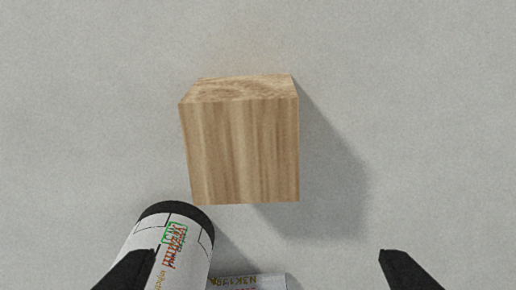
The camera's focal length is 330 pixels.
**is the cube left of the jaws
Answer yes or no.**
yes

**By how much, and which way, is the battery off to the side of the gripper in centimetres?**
left: 1.0

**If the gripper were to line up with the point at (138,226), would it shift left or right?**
left

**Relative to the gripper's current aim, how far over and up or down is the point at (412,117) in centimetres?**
right: 9.0, up: 0.3

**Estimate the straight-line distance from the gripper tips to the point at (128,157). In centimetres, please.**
14.6

